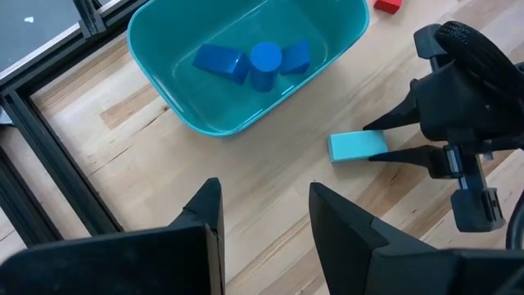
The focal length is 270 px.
For the block at pixel column 354, row 146, the width is 3.0 cm.
In this image, the depth of the block at pixel column 354, row 146 is roughly 29.3 cm.
The teal bin at pixel column 219, row 106 and the block at pixel column 354, row 146 sit about 15.9 cm from each other.
